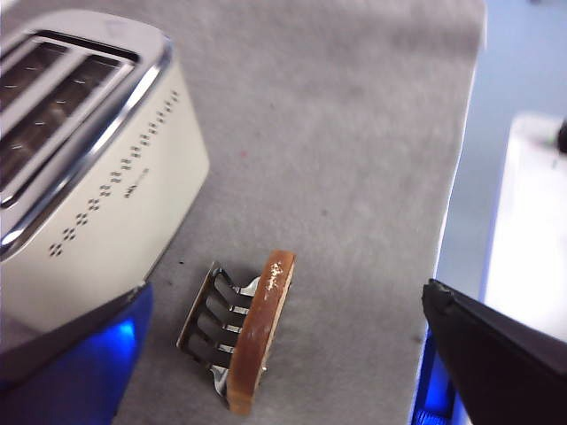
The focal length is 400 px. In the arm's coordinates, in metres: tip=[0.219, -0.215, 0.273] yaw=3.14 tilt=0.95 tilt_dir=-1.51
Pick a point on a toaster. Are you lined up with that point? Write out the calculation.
Toaster: pixel (104, 161)
Spot straight below the gripper: (317, 411)
Offset right in the picture ≈ -0.143 m
Offset up in the picture ≈ 0.146 m
Picture right, in the arm's axes = (cos(yaw), sin(yaw)) = (cos(3.14), sin(3.14)) = (-1.000, 0.002)
Picture up, in the arm's axes = (-sin(yaw), cos(yaw)) = (-0.002, -1.000)
Move = offset right * picture right + offset up * picture up = -0.143 * (-1.000, 0.002) + 0.146 * (-0.002, -1.000) = (0.143, -0.146) m
Goal = tip + move = (0.219, -0.215) + (0.143, -0.146) = (0.362, -0.361) m
Length of the move = sqrt(0.143^2 + (-0.146)^2) = 0.204 m
Lined up (within 0.02 m)? 0.204 >= 0.02, so no
